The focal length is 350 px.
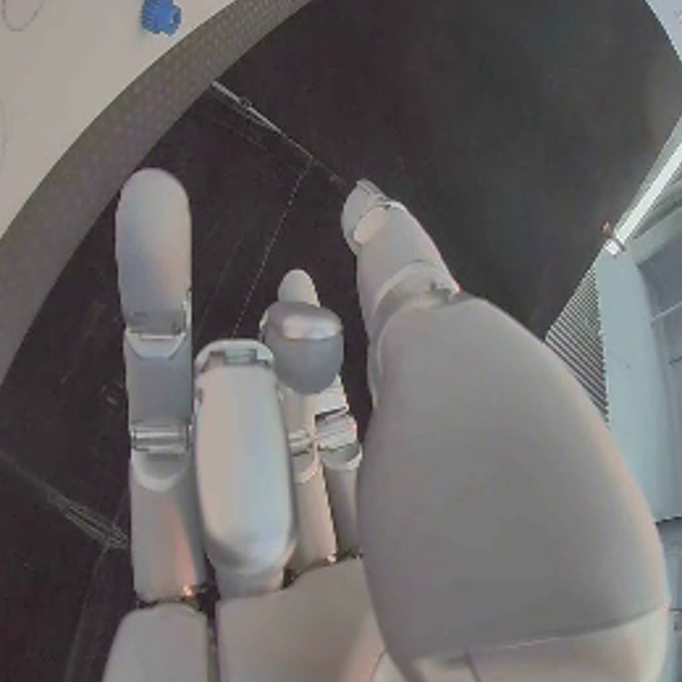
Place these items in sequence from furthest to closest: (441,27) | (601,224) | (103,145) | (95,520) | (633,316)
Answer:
(633,316)
(601,224)
(441,27)
(95,520)
(103,145)

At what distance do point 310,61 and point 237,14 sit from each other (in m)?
0.60

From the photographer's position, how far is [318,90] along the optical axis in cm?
83.6

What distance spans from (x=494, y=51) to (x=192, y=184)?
79.4cm

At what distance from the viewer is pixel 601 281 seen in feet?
6.00

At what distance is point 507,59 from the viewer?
2.463 feet

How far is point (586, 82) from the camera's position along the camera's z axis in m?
0.74

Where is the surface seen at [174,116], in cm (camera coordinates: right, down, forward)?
(-16.3, -16.8, 29.6)

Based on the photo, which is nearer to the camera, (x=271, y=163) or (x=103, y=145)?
(x=103, y=145)

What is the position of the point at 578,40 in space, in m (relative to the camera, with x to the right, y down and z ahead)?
(0.622, -0.678, 0.690)

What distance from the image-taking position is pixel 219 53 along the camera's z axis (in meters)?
0.31

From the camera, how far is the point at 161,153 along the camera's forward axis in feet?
2.36

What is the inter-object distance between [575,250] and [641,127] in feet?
1.32

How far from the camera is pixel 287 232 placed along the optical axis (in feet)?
2.69

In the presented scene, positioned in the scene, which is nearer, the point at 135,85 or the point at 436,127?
the point at 135,85

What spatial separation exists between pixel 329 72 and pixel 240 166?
0.30 m

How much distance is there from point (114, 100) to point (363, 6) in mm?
789

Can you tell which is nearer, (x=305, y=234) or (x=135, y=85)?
(x=135, y=85)

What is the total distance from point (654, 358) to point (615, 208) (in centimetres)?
175.4

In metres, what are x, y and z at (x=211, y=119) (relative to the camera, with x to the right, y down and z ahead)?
(-0.324, -0.422, 0.772)

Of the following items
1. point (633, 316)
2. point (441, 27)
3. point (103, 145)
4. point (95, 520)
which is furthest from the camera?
point (633, 316)

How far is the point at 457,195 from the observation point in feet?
3.10

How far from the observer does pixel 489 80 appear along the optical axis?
2.574 ft
